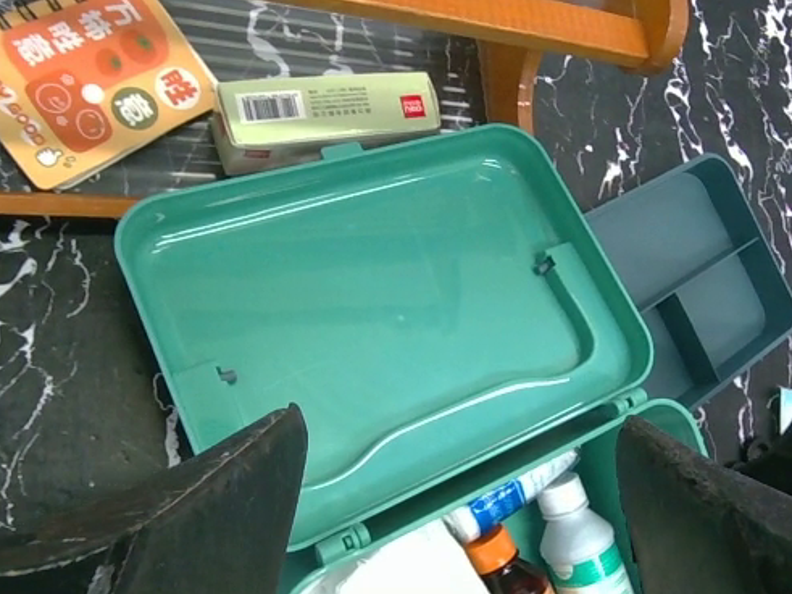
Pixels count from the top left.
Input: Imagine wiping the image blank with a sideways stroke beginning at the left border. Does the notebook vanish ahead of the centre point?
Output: yes
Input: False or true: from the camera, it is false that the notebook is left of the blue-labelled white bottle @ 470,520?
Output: false
